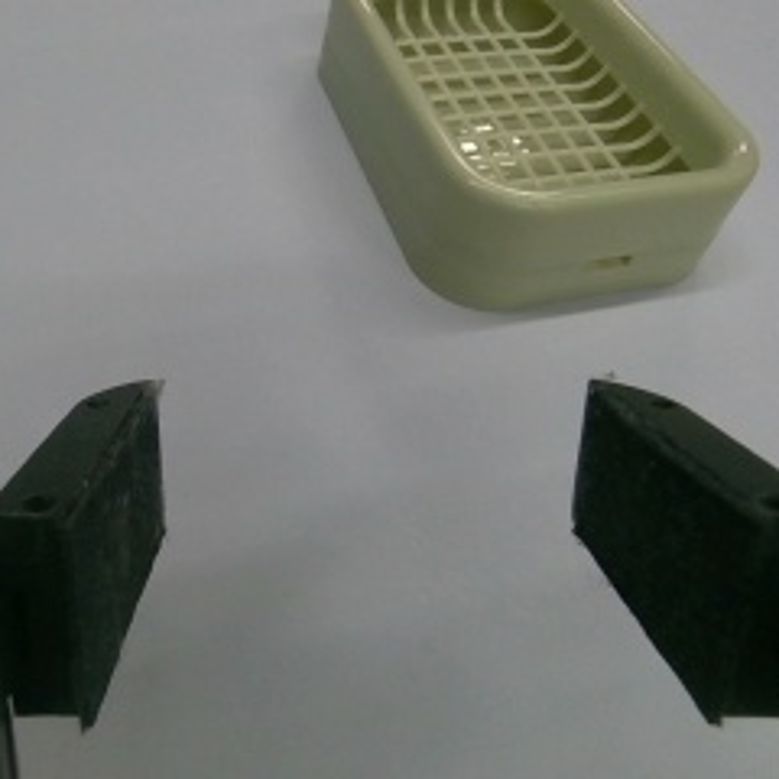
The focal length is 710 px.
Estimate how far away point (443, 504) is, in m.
0.145
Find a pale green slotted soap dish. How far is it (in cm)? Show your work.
Position in the image: (559, 160)
Edge pixels: (358, 154), (754, 154)
Size in pixels = 754 - 358 = 396 px
Real size ≈ 9.9 cm
Depth = focal length * real size / size in pixels = 710 * 9.9 / 396 = 17.8 cm
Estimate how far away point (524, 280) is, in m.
0.169
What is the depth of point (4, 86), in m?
0.214
